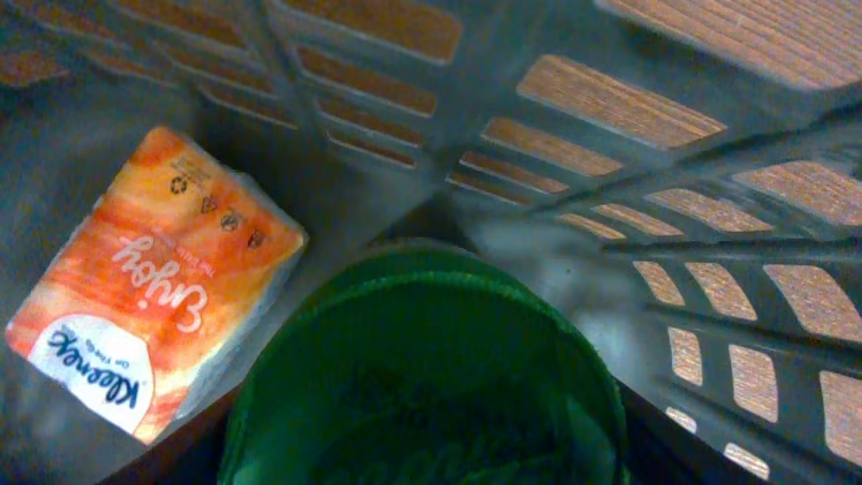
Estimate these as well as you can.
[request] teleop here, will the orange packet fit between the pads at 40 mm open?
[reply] no
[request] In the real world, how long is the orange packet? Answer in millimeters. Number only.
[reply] 77
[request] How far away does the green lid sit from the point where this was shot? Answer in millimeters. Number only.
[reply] 70
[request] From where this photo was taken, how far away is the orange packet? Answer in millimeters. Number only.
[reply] 119
